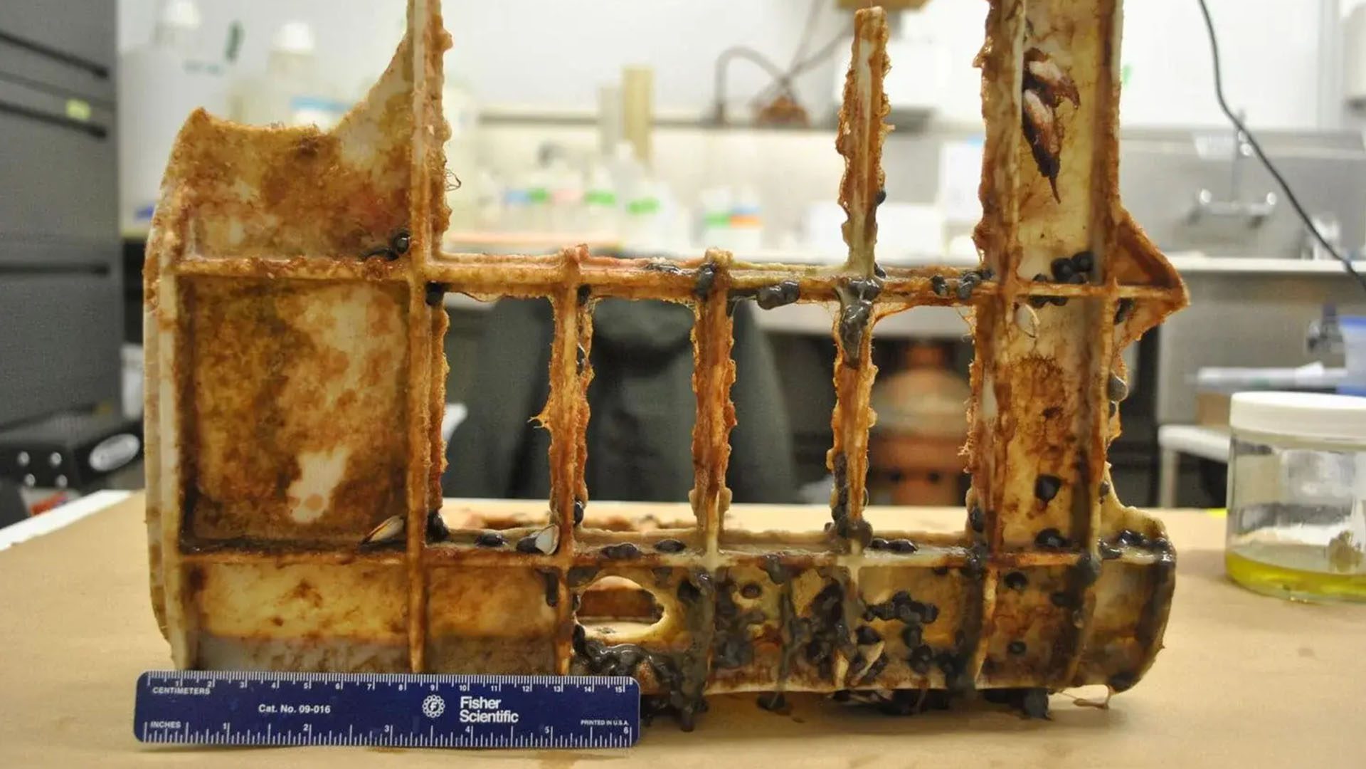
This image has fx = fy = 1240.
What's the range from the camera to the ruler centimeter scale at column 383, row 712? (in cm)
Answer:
Approximately 38.8 cm.
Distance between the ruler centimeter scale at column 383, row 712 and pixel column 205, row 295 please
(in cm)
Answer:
The distance is about 14.4 cm.
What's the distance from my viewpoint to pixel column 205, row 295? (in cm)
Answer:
Somewhere near 39.7 cm.
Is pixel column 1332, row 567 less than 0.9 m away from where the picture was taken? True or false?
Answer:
True
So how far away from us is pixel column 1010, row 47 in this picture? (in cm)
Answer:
The camera is 40.4 cm from pixel column 1010, row 47.
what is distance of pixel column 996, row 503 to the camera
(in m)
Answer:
It's roughly 0.406 m from the lens.
